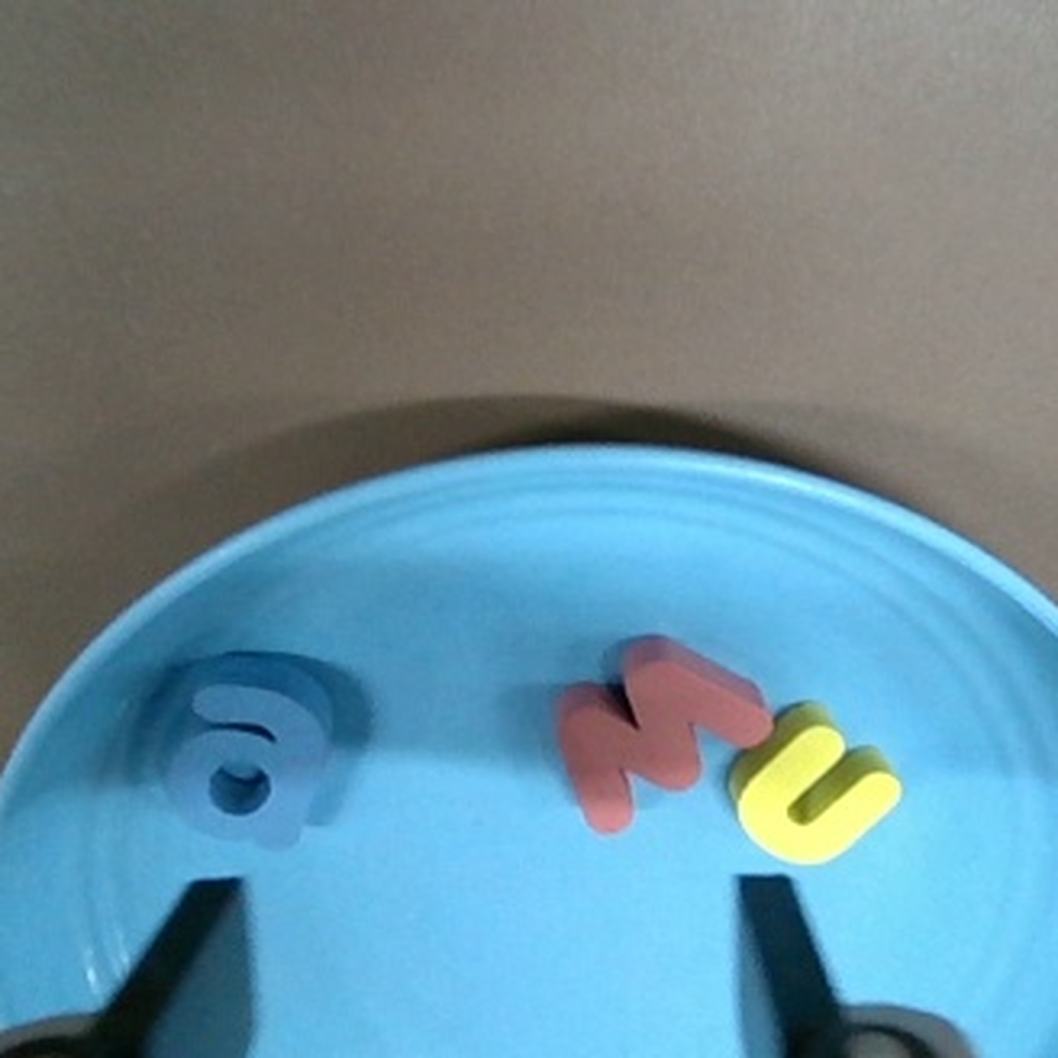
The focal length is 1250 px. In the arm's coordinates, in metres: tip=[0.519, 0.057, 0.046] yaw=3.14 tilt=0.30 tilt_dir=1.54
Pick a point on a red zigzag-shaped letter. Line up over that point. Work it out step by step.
Red zigzag-shaped letter: at (649, 730)
Going straight down, the gripper lands at: (507, 723)
Gap right in the picture ≈ 0.023 m
Gap up in the picture ≈ 0.002 m
Picture right, in the arm's axes = (cos(yaw), sin(yaw)) = (cos(3.14), sin(3.14)) = (-1.000, 0.002)
Picture up, in the arm's axes = (-sin(yaw), cos(yaw)) = (-0.002, -1.000)
Move = gap right × picture right + gap up × picture up = 0.023 × (-1.000, 0.002) + 0.002 × (-0.002, -1.000) = (-0.023, -0.002) m
Target = tip + move = (0.519, 0.057) + (-0.023, -0.002) = (0.496, 0.055) m
Distance to move = √((-0.023)² + (-0.002)²) = 0.023 m
Lined up to begin with (within 0.02 m)? 0.023 ≥ 0.02, so no
